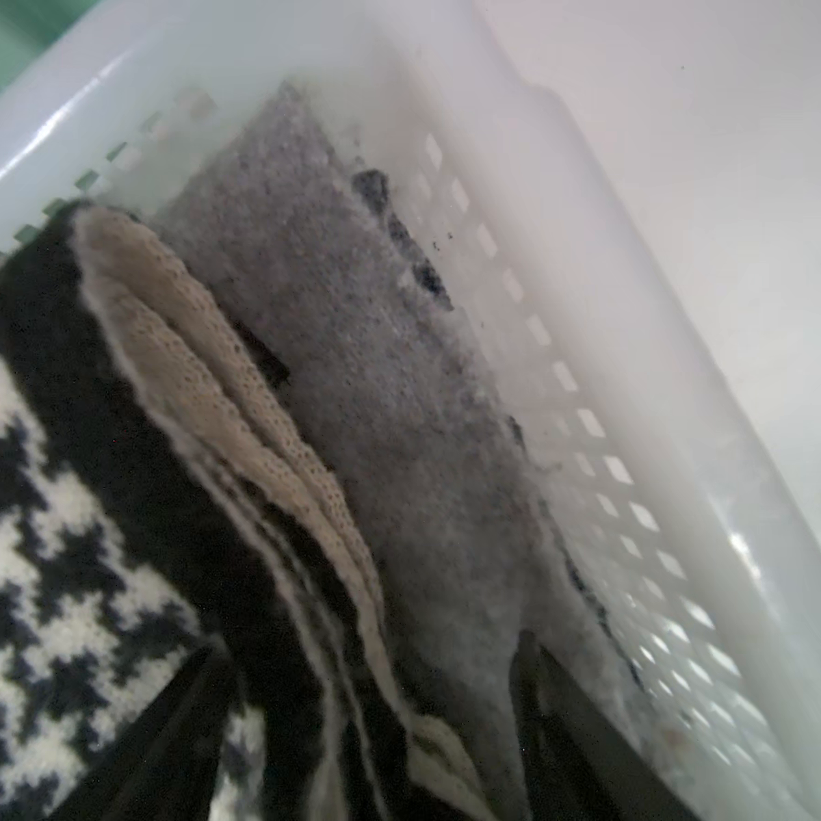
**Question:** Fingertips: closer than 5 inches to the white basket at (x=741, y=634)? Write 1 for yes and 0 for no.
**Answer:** 1

